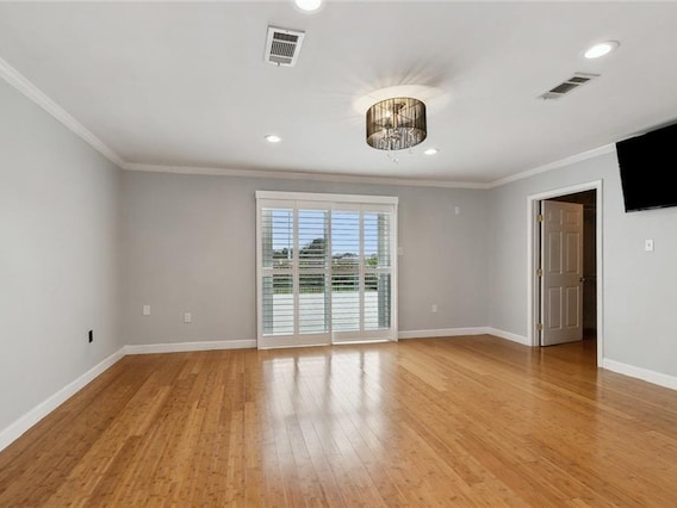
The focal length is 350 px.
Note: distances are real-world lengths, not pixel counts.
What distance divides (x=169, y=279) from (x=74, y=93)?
261 cm

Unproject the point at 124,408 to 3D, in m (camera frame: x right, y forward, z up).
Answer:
(-1.80, 2.90, -1.30)

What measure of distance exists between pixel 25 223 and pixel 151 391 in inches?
70.5

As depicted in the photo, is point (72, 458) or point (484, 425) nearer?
point (72, 458)

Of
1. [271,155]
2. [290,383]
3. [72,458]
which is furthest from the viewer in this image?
[271,155]

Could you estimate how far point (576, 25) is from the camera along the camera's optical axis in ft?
6.48

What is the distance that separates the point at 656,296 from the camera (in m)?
3.73

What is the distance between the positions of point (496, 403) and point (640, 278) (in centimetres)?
220

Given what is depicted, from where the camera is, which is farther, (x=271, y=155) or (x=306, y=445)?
(x=271, y=155)

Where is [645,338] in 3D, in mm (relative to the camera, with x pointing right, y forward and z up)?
(3151, 3819, -867)

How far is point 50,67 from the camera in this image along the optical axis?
7.36 ft

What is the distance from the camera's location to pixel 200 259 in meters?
4.79

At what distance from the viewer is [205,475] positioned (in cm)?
200

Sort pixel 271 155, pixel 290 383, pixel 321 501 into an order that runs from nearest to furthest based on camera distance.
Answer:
pixel 321 501 → pixel 290 383 → pixel 271 155

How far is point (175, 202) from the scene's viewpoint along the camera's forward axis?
15.5ft

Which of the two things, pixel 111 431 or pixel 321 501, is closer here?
pixel 321 501

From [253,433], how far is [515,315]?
14.6 ft

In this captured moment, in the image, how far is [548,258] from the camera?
5.25 m

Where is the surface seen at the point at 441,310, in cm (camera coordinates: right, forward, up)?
(165, 584, -92)

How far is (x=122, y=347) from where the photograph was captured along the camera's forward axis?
14.6ft

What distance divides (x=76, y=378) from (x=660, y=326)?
5.69 m

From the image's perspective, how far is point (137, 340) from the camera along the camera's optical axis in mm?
4573

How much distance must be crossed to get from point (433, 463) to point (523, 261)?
13.0 feet
